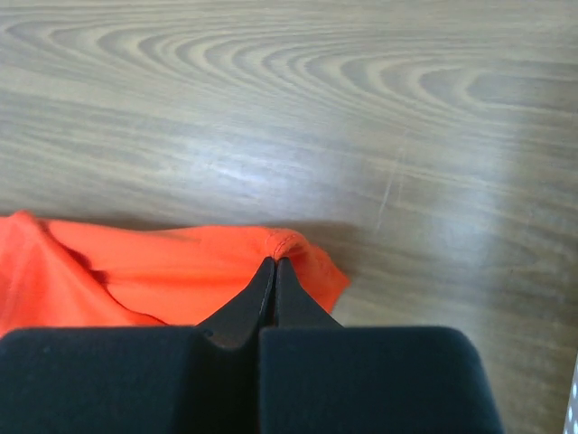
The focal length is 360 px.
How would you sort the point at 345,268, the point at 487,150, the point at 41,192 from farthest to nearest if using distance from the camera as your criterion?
the point at 41,192 > the point at 345,268 > the point at 487,150

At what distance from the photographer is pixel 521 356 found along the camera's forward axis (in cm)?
17.6

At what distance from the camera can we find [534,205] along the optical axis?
170mm

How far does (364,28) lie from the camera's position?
0.189m

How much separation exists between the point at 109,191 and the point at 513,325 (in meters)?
0.260

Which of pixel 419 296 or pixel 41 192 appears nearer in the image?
pixel 419 296

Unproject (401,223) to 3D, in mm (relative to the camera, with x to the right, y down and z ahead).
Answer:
(59, 2, 190)

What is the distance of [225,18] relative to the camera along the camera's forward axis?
8.41 inches

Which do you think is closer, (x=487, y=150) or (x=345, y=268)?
(x=487, y=150)

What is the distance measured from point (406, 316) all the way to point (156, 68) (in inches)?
8.53

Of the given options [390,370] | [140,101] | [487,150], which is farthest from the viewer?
[140,101]

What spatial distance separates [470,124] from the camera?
6.95 inches

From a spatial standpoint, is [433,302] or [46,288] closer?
[433,302]

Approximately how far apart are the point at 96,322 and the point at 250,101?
16.7 centimetres

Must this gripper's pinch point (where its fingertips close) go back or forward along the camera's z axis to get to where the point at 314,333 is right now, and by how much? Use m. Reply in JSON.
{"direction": "back", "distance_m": 0.115}

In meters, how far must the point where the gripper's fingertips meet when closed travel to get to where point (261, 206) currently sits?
0.072

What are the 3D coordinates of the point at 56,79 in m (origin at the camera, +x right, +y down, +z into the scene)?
(-0.172, -0.103, 0.259)

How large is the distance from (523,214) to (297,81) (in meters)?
0.136

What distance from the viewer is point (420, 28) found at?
18.1 cm

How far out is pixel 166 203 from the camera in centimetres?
23.6

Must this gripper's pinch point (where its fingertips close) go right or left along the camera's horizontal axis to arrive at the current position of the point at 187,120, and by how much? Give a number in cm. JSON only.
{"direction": "left", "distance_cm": 6.1}

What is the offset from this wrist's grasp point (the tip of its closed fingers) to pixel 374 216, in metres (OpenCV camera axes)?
(0.051, -0.021, 0.045)

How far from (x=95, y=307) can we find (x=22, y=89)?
0.183 m

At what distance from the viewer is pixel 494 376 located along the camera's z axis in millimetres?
181

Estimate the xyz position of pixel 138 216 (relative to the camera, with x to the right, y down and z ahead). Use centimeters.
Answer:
(-10.4, -0.2, 24.4)

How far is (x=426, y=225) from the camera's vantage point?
0.611 feet
